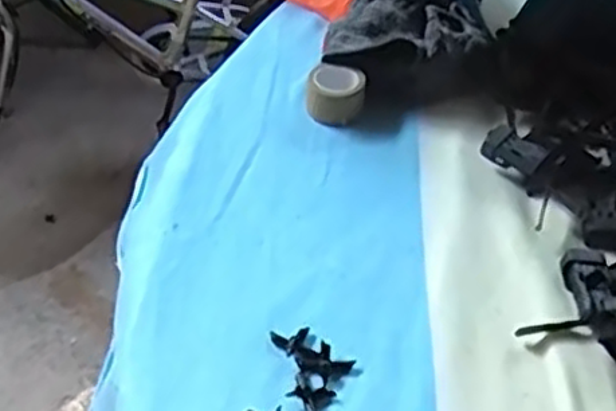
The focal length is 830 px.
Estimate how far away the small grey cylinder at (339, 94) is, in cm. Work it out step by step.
Opposite edges: (334, 64), (334, 126)
Real size: about 4.0 cm
Apparent size = 126 - 64 = 62 px
Distance from the camera = focal length * real size / apparent size = 830 * 4.0 / 62 = 53.5 cm
